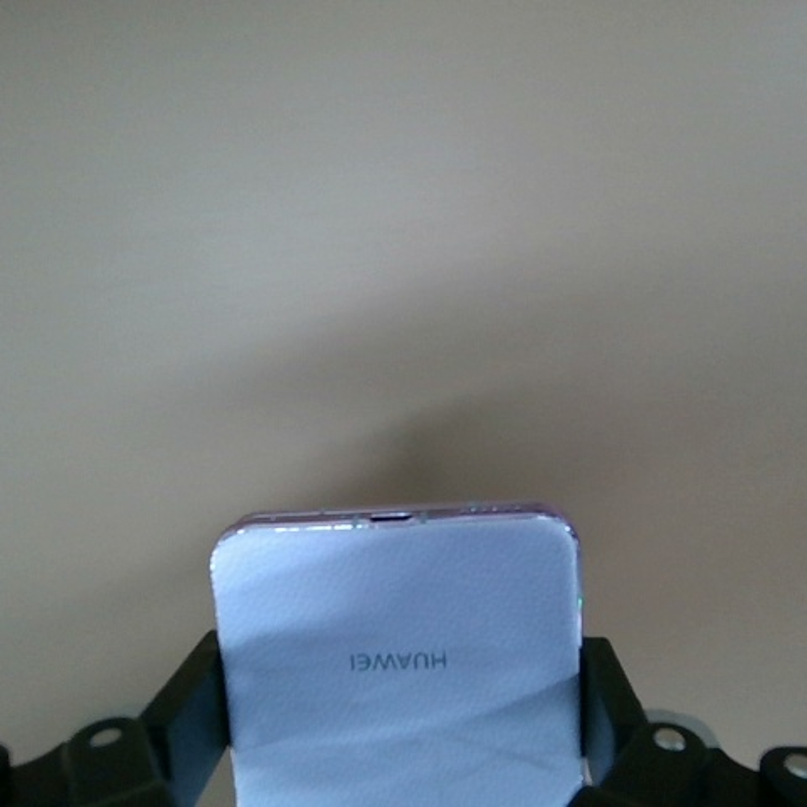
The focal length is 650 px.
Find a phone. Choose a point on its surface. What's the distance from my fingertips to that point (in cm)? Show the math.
Where the fingertips would meet: pixel (408, 657), depth ≈ 16.4 cm
Phone: pixel (400, 646), depth ≈ 13.8 cm
Ahead = object depth - fingertip depth = 13.8 - 16.4 = -2.6 cm
Right of the fingertips ≈ 0.0 cm
Down from the fingertips ≈ -1.2 cm
Total distance = sqrt(ahead^2 + right^2 + down^2) = sqrt((-2.6)^2 + 0.0^2 + (-1.2)^2) = 2.9 cm
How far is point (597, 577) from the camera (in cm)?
33.4
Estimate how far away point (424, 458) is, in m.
0.311
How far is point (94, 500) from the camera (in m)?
0.296
